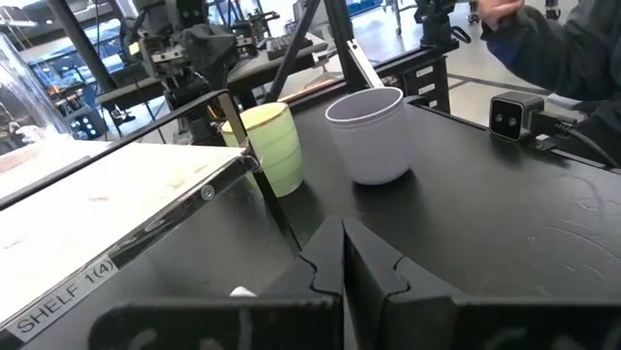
[INFO] nearest pick (point 168,17, point 406,117): point 406,117
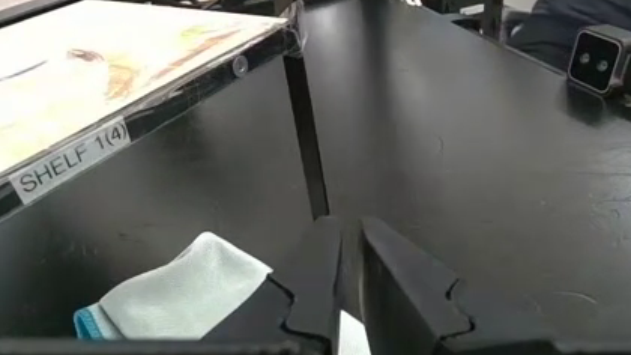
[INFO] nearest pick (point 454,128, point 244,254): point 244,254
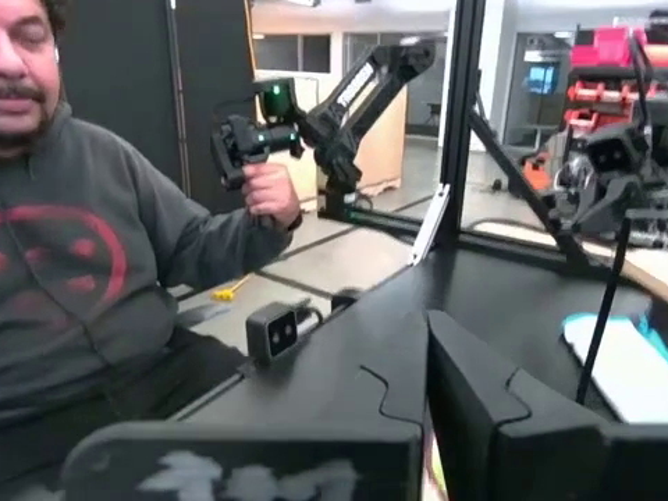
[INFO] nearest pick (point 132,116, point 263,24): point 132,116
